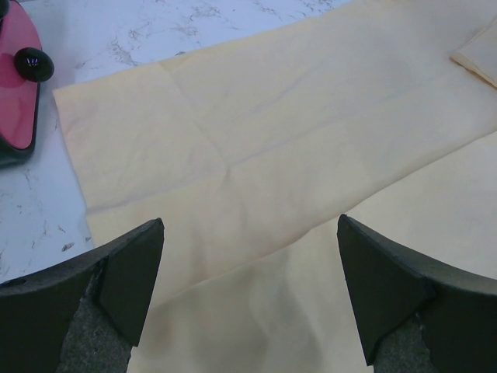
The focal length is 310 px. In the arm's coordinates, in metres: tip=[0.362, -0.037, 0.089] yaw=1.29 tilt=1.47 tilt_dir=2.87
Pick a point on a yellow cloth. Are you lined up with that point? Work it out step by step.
Yellow cloth: pixel (245, 141)
Where the gripper would land if lowered straight down: (254, 272)
Error right in the image: about -0.007 m
Error up in the image: about 0.119 m
Image right, in the arm's axes = (cos(yaw), sin(yaw)) = (cos(1.29), sin(1.29)) = (0.277, 0.961)
Image up, in the arm's axes = (-sin(yaw), cos(yaw)) = (-0.961, 0.277)
Move = error right * image right + error up * image up = -0.007 * (0.277, 0.961) + 0.119 * (-0.961, 0.277) = (-0.116, 0.026) m
Goal = tip + move = (0.362, -0.037) + (-0.116, 0.026) = (0.246, -0.011) m
Length of the move = sqrt((-0.116)^2 + 0.026^2) = 0.119 m
Lined up (within 0.02 m)? 0.119 >= 0.02, so no
